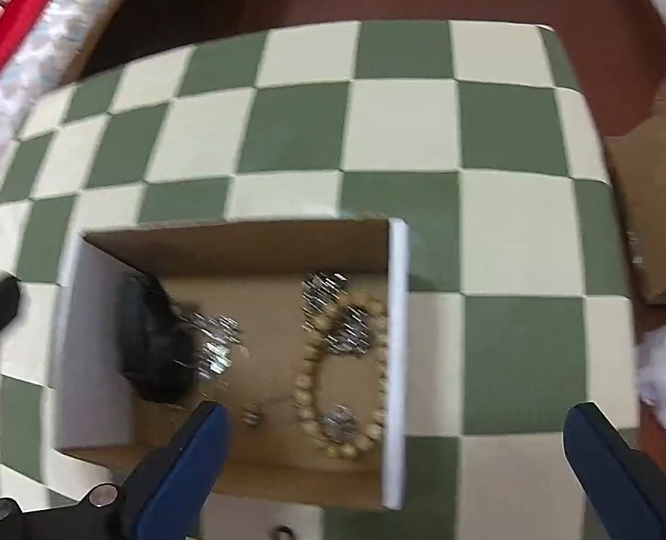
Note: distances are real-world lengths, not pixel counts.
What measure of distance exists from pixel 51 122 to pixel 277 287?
1.088 ft

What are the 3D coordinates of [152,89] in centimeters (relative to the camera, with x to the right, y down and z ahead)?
(-16.5, -15.9, 32.7)

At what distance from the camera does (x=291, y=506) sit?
0.694 ft

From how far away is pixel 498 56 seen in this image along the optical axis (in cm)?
27.6

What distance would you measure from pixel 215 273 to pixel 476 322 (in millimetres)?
158

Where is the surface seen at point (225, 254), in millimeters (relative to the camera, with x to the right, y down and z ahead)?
(-59, -8, 225)

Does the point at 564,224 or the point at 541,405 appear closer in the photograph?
the point at 541,405

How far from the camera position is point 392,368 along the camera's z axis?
0.156 metres

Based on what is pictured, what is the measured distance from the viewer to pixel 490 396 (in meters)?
0.210

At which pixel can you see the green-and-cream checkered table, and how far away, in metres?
(399, 125), 0.269 metres

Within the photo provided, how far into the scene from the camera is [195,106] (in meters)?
0.309

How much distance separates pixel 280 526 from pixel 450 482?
0.328ft

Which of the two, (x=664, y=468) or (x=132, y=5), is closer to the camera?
(x=664, y=468)

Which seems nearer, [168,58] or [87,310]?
[87,310]

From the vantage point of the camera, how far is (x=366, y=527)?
0.659 feet

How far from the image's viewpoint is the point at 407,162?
10.23 inches

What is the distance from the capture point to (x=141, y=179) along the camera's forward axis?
29.7cm

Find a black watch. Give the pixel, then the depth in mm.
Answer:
(152,336), 212 mm

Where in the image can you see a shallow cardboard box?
(234, 459)

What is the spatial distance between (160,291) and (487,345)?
0.186 meters
